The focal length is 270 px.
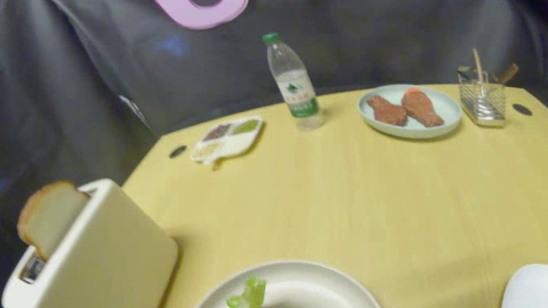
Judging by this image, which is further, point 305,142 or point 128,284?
point 305,142

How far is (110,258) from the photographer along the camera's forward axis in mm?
229

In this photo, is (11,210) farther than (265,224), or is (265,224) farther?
(11,210)

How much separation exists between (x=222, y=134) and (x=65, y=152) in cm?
56.7

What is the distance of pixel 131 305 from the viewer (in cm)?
22.6

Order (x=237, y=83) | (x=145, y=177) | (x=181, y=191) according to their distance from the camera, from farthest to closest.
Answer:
(x=237, y=83), (x=145, y=177), (x=181, y=191)

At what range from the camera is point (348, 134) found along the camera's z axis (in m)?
0.523

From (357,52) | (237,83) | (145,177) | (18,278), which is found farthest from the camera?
(237,83)

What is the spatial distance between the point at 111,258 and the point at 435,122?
56.7 centimetres

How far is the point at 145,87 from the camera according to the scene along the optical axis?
852mm

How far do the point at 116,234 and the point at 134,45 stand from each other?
31.18 inches

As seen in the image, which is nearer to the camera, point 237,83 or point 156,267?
point 156,267

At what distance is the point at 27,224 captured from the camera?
0.176m

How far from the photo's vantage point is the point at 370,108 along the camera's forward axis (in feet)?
1.826

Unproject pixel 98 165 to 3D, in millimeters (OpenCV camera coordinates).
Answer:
(-609, 12, 796)

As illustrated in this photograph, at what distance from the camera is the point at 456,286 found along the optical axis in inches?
7.93

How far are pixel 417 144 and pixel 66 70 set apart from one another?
3.427 feet

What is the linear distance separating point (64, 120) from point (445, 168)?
1033 millimetres

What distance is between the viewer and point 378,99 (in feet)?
1.854

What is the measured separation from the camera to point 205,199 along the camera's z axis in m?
0.453

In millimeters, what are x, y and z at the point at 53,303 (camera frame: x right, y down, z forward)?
(-205, 144, 144)

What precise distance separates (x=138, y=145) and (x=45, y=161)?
36.1 cm

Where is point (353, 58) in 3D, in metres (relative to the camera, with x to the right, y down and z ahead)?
(0.237, -0.335, 0.720)
